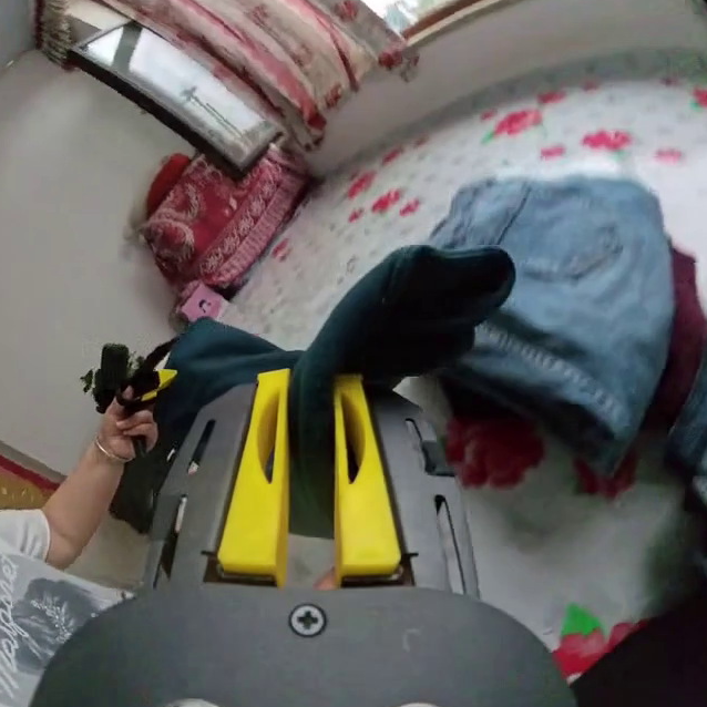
### Distance of the red pillow at (217, 214) from the lens? A rough figure will do.
1490 millimeters

### Find the distance between the point at (306, 142) and the camera. A rough figure will do.
1509 millimeters

### Which is closer to the camera if you compare the point at (239, 532) and the point at (34, 352)?
The point at (239, 532)

### What's the 3D distance the red pillow at (217, 214) to the point at (239, 532)? A rough figure will do.
1779 millimeters

### Is the point at (274, 275) nearer than 800 millimeters to the camera or not? Reply YES or NO.
NO

### Less than 2000 millimeters from the camera: is that where the point at (321, 278) is? Reply YES or NO.
YES

### Could you check if the point at (34, 239) is closer to the camera than 500 millimeters? Reply YES or NO.
NO

### Check: the point at (53, 214) nearer than 700 millimeters to camera? Reply YES or NO.
NO

